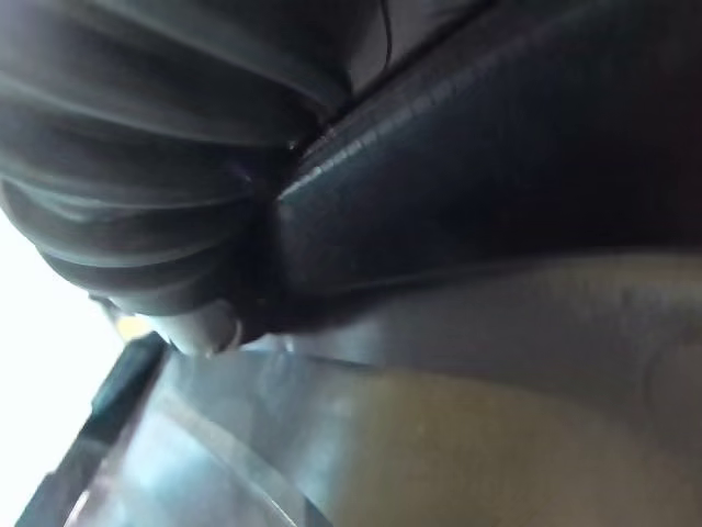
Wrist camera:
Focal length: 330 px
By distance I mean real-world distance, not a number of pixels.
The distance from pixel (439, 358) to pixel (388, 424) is 0.019 m.
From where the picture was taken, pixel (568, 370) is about 0.055 m away.
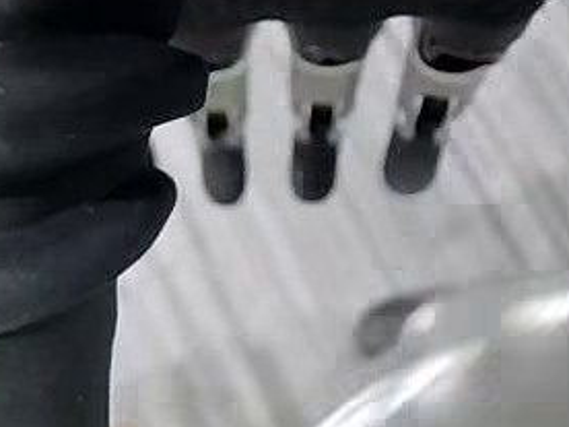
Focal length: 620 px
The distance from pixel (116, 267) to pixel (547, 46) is 0.598 m.
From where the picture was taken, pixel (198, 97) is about 0.077 m away.
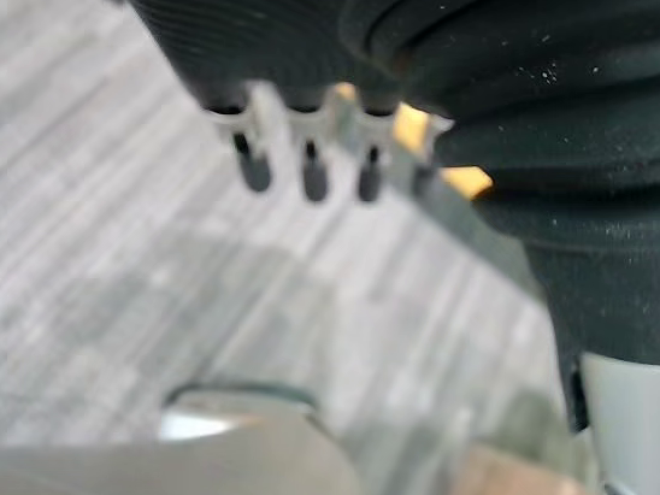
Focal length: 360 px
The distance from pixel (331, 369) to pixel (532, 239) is 0.481 m.
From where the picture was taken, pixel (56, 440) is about 0.393 m away.
